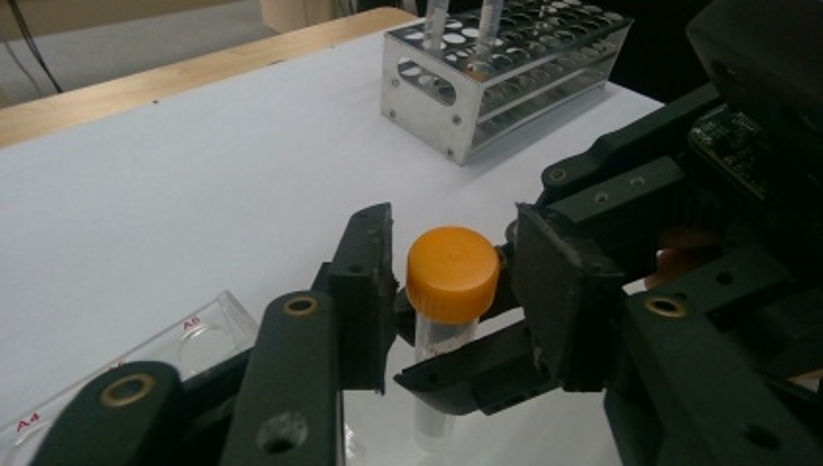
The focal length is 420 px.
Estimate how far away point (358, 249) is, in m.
0.084
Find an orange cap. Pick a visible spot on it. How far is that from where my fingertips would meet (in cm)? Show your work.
Where the fingertips would meet: at (448, 240), depth ≈ 11.2 cm
Orange cap: at (451, 270), depth ≈ 9.4 cm
Ahead = object depth − fingertip depth = 9.4 − 11.2 = -1.8 cm
Right of the fingertips ≈ -0.1 cm
Down from the fingertips ≈ 0.7 cm
Straight-line distance = √(ahead² + right² + down²) = √((-1.8)² + (-0.1)² + 0.7²) = 1.9 cm
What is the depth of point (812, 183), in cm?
9.6
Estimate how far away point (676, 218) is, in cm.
12.5
